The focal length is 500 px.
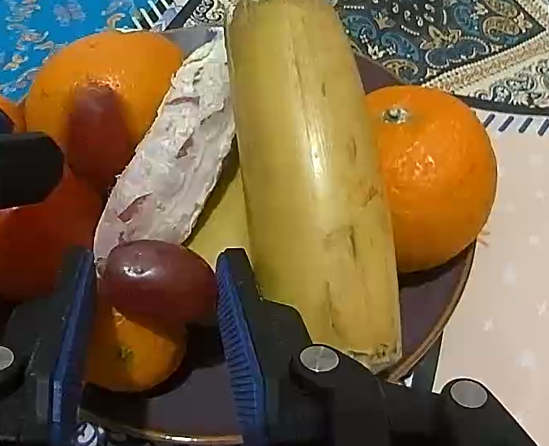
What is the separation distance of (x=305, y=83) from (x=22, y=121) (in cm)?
10.9

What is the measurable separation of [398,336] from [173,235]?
0.066 metres

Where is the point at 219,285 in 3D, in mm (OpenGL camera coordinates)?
(-12, -14, -115)

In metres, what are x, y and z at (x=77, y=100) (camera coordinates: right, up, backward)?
(-0.057, 0.036, -0.135)

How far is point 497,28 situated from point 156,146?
24.0 centimetres

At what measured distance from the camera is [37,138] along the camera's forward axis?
0.110 metres

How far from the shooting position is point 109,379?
12.6 centimetres

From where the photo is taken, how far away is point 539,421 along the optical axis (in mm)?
147

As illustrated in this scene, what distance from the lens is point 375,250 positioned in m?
0.116

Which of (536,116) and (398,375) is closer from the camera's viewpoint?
(398,375)

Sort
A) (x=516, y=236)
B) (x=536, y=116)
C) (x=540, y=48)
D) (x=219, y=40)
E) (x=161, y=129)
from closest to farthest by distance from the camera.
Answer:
(x=161, y=129), (x=219, y=40), (x=516, y=236), (x=536, y=116), (x=540, y=48)

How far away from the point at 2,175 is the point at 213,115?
0.207ft

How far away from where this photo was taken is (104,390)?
5.33 inches

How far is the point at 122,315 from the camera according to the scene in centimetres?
12.0

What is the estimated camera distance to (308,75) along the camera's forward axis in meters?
0.124

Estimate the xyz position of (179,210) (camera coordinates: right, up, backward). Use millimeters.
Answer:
(-26, 3, -135)

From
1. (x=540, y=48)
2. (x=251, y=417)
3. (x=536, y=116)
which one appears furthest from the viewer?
(x=540, y=48)

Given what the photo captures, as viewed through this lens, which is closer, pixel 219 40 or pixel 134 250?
pixel 134 250

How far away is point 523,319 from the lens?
0.168 m

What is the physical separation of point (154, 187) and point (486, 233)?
130 millimetres

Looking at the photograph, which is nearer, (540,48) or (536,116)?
(536,116)

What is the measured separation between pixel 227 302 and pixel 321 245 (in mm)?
25

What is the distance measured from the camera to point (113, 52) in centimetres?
16.1
